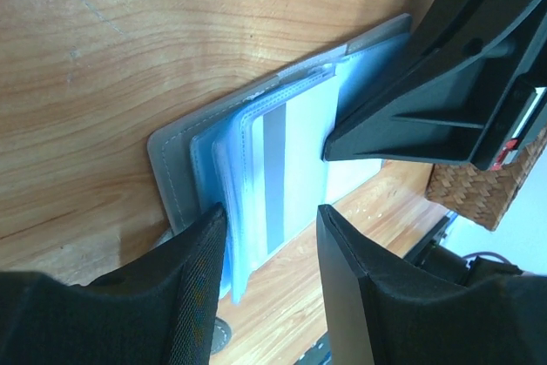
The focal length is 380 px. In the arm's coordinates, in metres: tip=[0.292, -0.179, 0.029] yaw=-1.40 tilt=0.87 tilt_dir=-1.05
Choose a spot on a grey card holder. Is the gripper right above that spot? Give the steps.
Grey card holder: at (167, 146)
Going straight down, the gripper lands at: (251, 192)
Gap right in the image ≈ -0.031 m
Gap up in the image ≈ 0.034 m
Image right, in the arm's axes = (cos(yaw), sin(yaw)) = (cos(-1.40), sin(-1.40)) = (0.170, -0.985)
Image up, in the arm's axes = (-sin(yaw), cos(yaw)) = (0.985, 0.170)
Move = gap right × image right + gap up × image up = -0.031 × (0.170, -0.985) + 0.034 × (0.985, 0.170) = (0.028, 0.036) m
Target = tip + move = (0.292, -0.179) + (0.028, 0.036) = (0.320, -0.143) m
Length of the move = √(0.028² + 0.036²) = 0.046 m
Lined up (within 0.02 m)? 0.046 ≥ 0.02, so no
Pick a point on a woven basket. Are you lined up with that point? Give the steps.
Woven basket: at (473, 191)
Going straight down, the gripper lands at: (251, 192)
Gap right in the image ≈ 0.279 m
Gap up in the image ≈ -0.145 m
Image right, in the arm's axes = (cos(yaw), sin(yaw)) = (cos(-1.40), sin(-1.40)) = (0.170, -0.985)
Image up, in the arm's axes = (-sin(yaw), cos(yaw)) = (0.985, 0.170)
Move = gap right × image right + gap up × image up = 0.279 × (0.170, -0.985) + (-0.145) × (0.985, 0.170) = (-0.095, -0.299) m
Target = tip + move = (0.292, -0.179) + (-0.095, -0.299) = (0.197, -0.478) m
Length of the move = √((-0.095)² + (-0.299)²) = 0.314 m
Lined up (within 0.02 m)? 0.314 ≥ 0.02, so no
